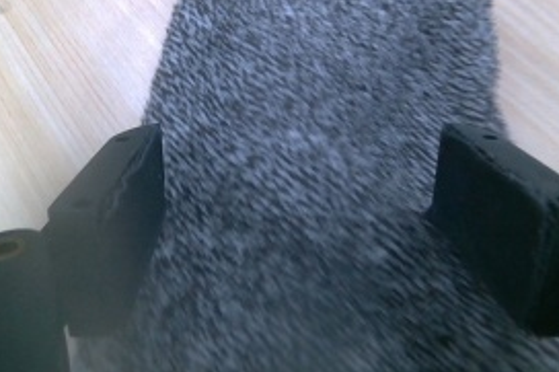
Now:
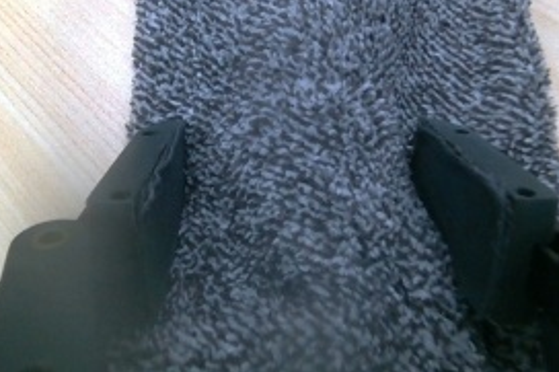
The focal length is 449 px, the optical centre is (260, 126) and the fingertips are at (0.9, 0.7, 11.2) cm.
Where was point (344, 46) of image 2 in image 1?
[327, 108]
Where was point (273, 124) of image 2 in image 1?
[266, 161]
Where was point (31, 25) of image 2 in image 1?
[78, 53]
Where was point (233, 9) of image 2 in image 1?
[242, 63]
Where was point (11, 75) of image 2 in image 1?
[56, 96]
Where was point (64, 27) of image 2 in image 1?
[104, 57]
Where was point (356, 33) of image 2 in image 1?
[338, 99]
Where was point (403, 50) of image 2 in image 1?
[390, 113]
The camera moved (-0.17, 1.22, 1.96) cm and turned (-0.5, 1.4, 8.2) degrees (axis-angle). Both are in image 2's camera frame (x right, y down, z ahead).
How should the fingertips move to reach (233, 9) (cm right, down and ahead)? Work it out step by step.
In image 1: (242, 63)
Lens distortion: small
With the camera's turn undone = (242, 63) rotated by (0.5, -1.4, -8.2) degrees = (222, 63)
Shift in y = 63 - 9 = 54 px
Pixels from centre = 63 - 126 = -63 px
Depth = (focal length * move down - pixels from centre * move ahead) / shift = (449 * 1.22 - (-63) * 1.96) / 54 = (547.78 - (-123.48)) / 54 = 671.26 / 54 = 12.4 cm
Right of the camera = (x - centre x) * depth / focal length = (233 - 260) * 12.4 / 449 = -0.7 cm
Down from the camera = (y - centre y) * depth / focal length = (9 - 126) * 12.4 / 449 = -3.2 cm
Offset = (right, down, depth) - fingertips = (-0.7, -3.2, 12.4) - (0.9, 0.7, 11.2) = (-1.6, -3.9, 1.2) cm
Would closing now pinch that exact spot? no
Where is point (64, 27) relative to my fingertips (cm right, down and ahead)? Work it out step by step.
In image 1: (104, 57)
Lens distortion: small
With the camera's turn undone = (104, 57) rotated by (0.5, -1.4, -8.2) degrees = (83, 76)
Shift in y = 76 - 27 = 49 px
Pixels from centre = 76 - 126 = -50 px
Depth = (focal length * move down - pixels from centre * move ahead) / shift = (449 * 1.22 - (-50) * 1.96) / 49 = (547.78 - (-98)) / 49 = 645.78 / 49 = 13.2 cm
Right of the camera = (x - centre x) * depth / focal length = (64 - 260) * 13.2 / 449 = -5.8 cm
Down from the camera = (y - centre y) * depth / focal length = (27 - 126) * 13.2 / 449 = -2.9 cm
Offset = (right, down, depth) - fingertips = (-5.8, -2.9, 13.2) - (0.9, 0.7, 11.2) = (-6.7, -3.6, 2.0) cm
Would closing now pinch that exact spot? no
